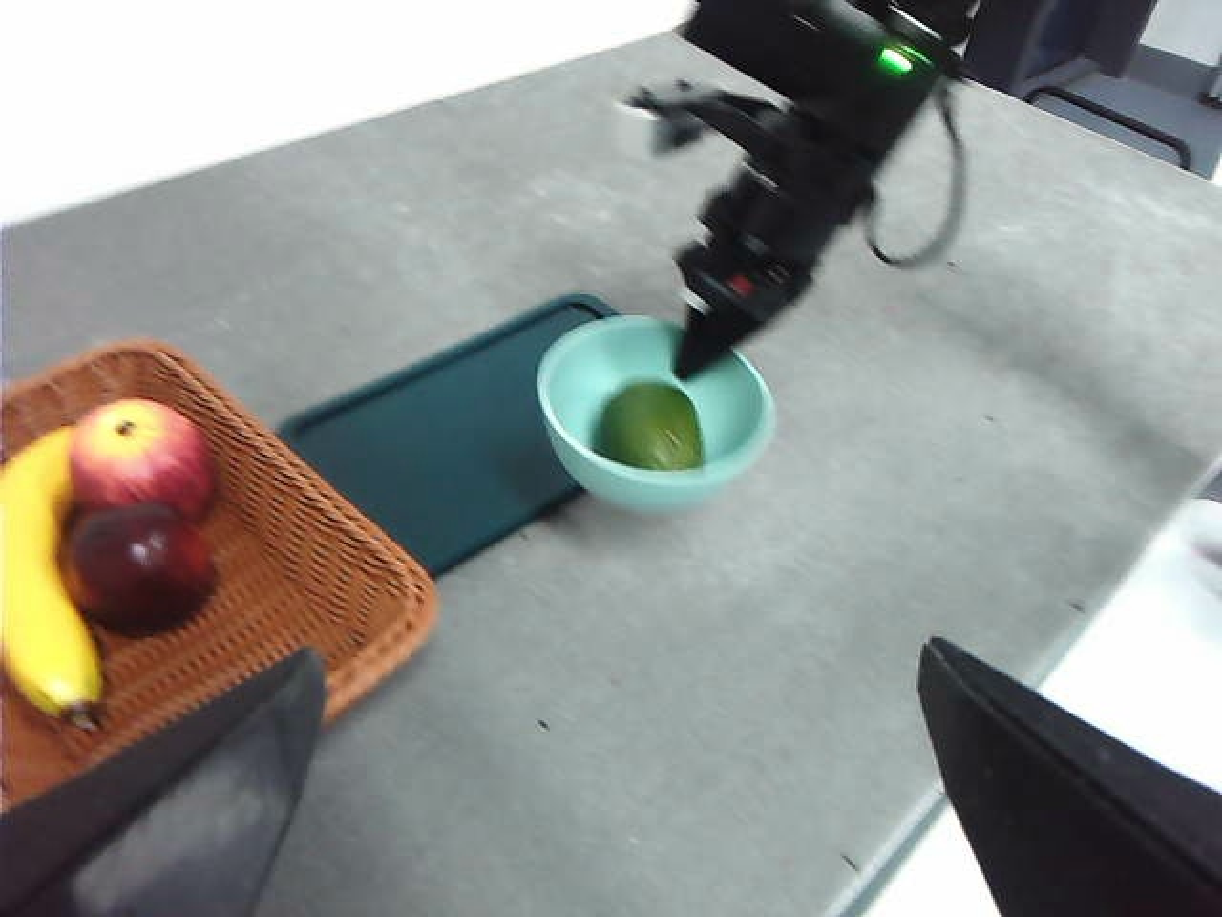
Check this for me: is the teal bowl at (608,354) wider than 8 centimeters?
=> yes
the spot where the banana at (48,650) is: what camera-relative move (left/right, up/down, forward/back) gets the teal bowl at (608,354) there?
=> left: 25.7 centimeters, down: 15.2 centimeters, back: 11.6 centimeters
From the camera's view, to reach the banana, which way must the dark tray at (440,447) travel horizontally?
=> left
